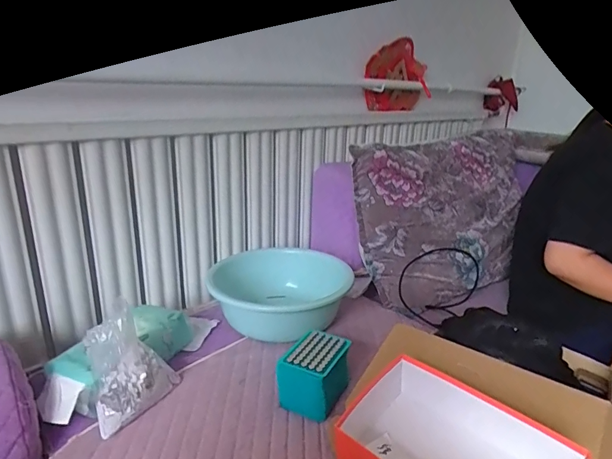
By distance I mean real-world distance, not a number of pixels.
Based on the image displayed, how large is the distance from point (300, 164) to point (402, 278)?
0.452 metres

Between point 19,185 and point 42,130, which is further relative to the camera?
point 19,185

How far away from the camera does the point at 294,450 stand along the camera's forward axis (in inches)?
27.68

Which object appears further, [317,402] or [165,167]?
[165,167]

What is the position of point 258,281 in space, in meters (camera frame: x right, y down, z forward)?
(-0.125, 0.137, 1.115)

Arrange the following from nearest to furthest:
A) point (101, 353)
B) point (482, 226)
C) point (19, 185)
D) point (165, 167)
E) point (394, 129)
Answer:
point (101, 353)
point (19, 185)
point (165, 167)
point (482, 226)
point (394, 129)

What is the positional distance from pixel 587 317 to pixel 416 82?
92.2 centimetres

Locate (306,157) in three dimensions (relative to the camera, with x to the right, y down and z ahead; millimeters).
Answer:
(0, -214, 1267)

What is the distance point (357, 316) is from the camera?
1.076 meters

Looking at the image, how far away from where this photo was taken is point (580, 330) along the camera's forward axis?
990 mm

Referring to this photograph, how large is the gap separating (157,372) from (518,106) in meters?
1.925

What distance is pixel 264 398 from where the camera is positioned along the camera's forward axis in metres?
0.813

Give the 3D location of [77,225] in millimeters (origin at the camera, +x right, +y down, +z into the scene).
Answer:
(-628, -12, 1165)

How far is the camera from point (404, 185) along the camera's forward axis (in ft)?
3.605

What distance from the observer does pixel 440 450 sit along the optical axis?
0.645m

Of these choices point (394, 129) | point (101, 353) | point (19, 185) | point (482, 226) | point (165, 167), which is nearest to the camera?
point (101, 353)

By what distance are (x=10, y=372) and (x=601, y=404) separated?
983 millimetres

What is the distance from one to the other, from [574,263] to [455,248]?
1.030ft

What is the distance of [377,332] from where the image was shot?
1059 millimetres

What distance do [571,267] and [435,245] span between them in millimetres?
327

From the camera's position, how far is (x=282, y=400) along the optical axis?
0.788 metres

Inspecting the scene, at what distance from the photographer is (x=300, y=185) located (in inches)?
51.28

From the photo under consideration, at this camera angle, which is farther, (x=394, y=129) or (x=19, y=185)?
(x=394, y=129)
